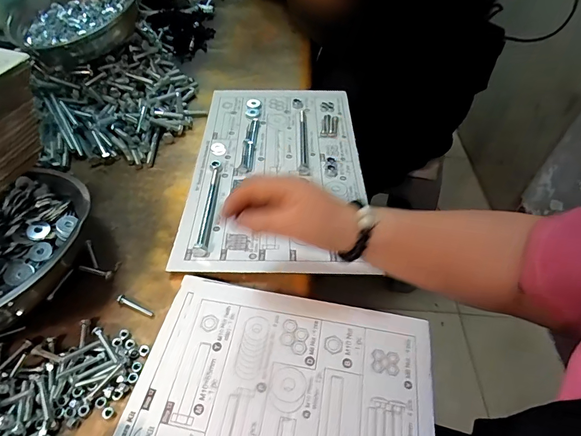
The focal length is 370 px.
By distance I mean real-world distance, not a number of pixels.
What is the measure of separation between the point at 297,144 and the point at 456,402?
0.96 m

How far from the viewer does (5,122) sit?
381 millimetres

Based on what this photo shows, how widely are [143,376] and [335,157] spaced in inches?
15.12

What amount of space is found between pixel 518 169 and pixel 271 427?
1.40 meters

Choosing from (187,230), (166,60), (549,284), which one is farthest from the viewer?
(166,60)

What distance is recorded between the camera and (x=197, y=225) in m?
0.45

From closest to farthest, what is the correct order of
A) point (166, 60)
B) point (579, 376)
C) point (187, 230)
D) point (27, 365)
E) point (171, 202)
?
1. point (579, 376)
2. point (27, 365)
3. point (187, 230)
4. point (171, 202)
5. point (166, 60)

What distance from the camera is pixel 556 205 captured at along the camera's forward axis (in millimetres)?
1278

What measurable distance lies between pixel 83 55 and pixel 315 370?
57.9cm

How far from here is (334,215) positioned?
1.034ft

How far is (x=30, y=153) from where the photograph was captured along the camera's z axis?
1.394 feet

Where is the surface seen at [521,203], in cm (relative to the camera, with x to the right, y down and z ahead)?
(87.0, -5.3, 145.3)

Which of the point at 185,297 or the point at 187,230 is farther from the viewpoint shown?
the point at 187,230

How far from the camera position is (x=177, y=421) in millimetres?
303

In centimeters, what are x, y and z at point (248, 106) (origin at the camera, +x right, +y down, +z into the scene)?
(-7.3, -19.1, 64.5)

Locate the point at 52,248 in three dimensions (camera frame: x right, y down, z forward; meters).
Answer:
(-0.264, 0.034, 0.398)

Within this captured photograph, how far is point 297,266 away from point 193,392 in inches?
6.44

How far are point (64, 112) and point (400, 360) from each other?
585 millimetres

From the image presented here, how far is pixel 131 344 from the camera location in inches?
13.84

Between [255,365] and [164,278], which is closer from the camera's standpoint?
[255,365]

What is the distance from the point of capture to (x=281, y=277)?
16.11 inches

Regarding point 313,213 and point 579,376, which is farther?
point 313,213

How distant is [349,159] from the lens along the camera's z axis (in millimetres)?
559
